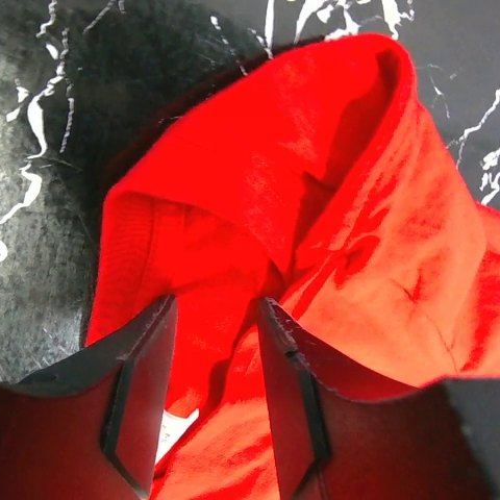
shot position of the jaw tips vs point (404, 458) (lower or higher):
higher
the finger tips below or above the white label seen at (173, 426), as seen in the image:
above
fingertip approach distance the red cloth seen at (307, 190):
2.8 cm
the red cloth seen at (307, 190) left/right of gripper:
right
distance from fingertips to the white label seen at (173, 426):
5.4 cm
